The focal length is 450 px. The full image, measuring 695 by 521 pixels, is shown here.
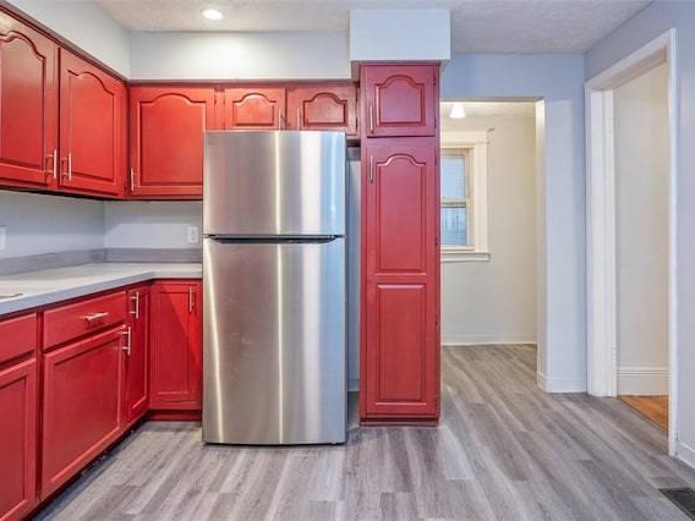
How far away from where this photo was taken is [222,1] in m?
2.41

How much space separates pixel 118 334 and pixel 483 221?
3490 millimetres

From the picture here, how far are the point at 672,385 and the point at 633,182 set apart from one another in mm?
1454

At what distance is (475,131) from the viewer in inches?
177

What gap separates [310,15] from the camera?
2540 mm

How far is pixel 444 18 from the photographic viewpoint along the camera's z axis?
2461mm

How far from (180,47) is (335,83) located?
972 millimetres

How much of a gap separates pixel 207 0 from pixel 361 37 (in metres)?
0.84

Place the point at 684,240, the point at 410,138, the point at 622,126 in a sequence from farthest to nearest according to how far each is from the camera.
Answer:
the point at 622,126 → the point at 410,138 → the point at 684,240

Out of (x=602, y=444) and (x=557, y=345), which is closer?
(x=602, y=444)

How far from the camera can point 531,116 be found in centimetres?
453

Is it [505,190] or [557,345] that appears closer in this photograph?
[557,345]

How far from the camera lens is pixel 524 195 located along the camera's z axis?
14.9 ft

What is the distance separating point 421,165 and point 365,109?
45 cm

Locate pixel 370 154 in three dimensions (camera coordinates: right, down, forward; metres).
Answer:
(0.13, -0.60, 2.54)

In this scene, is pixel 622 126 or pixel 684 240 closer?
pixel 684 240

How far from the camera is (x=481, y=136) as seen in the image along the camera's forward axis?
4487 millimetres

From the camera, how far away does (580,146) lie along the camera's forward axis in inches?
120

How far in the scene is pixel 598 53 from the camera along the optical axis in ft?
9.41

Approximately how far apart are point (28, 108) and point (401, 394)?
2.27 metres

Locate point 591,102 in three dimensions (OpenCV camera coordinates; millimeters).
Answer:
(1629, -1057, 2970)

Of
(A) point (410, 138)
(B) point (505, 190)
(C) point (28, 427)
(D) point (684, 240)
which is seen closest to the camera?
(C) point (28, 427)

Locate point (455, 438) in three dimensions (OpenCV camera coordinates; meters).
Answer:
(0.58, 0.95, 2.40)
